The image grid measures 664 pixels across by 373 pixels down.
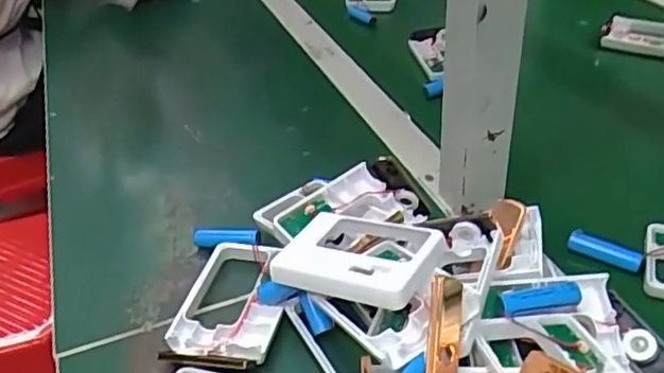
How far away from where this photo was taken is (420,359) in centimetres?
34.0

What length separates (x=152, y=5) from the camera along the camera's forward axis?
93.0 centimetres

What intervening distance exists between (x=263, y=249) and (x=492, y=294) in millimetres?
168

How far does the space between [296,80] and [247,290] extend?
1.097 ft

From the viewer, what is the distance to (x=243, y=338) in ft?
1.36

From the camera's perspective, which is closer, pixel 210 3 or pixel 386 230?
pixel 386 230

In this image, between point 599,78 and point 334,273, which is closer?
point 334,273

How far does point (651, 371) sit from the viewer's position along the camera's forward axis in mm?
380

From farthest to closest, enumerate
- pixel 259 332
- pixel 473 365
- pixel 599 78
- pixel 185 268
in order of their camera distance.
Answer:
1. pixel 599 78
2. pixel 185 268
3. pixel 259 332
4. pixel 473 365

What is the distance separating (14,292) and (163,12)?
0.44m

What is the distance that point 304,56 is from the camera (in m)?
0.76

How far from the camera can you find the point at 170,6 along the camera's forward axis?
919 mm

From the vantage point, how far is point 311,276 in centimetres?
38.6

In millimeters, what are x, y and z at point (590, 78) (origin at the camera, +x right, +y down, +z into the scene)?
(306, -127, 768)

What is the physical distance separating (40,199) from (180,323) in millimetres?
842

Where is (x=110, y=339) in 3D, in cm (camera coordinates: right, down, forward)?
(-14.7, 10.2, 43.2)

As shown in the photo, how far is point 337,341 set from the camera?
1.325ft

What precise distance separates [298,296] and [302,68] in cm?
38.3

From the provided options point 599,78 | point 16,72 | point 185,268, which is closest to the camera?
point 185,268

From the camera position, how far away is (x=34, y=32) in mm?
1103

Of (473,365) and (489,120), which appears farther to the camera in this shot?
(489,120)

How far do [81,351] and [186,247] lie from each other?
108 mm

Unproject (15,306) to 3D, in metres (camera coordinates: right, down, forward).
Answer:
(-0.416, 0.158, 0.852)
